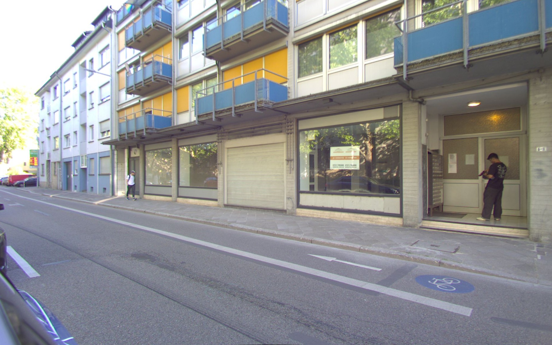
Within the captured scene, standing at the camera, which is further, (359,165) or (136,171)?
(136,171)

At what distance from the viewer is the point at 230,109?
10.4 m

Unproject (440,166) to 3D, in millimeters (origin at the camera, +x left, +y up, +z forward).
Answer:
(-5446, 148, 9260)

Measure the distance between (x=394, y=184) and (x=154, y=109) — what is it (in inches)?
672

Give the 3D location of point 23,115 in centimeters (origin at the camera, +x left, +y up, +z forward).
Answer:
(6561, 1451, 7586)

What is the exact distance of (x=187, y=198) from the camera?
48.7ft

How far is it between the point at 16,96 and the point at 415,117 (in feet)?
333

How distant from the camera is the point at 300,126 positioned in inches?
397

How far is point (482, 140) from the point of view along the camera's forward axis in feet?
28.0

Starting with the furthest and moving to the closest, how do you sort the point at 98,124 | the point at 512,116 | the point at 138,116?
the point at 98,124, the point at 138,116, the point at 512,116

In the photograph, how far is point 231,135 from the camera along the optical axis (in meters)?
12.5

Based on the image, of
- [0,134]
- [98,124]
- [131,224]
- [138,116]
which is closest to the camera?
[131,224]

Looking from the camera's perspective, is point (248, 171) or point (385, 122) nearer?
point (385, 122)

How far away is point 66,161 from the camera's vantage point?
30.2 meters

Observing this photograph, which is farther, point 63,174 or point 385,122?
point 63,174

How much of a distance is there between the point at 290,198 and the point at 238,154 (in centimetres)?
329

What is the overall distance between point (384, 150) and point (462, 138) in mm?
7589

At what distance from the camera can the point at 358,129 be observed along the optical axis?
9.81 meters

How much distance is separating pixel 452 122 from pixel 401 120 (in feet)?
8.26

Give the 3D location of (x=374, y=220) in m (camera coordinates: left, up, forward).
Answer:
(-2.96, -1.37, 8.29)

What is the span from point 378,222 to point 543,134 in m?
4.06

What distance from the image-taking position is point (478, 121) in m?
8.65

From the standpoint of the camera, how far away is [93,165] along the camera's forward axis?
2438 centimetres
